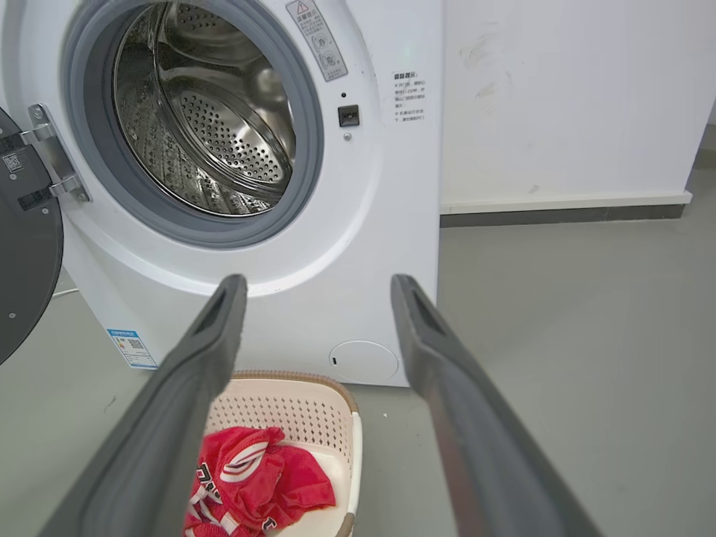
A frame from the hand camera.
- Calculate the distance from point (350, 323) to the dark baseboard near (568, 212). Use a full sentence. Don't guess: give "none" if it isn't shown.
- The distance of point (350, 323) from the dark baseboard near (568, 212) is about 79.2 cm.
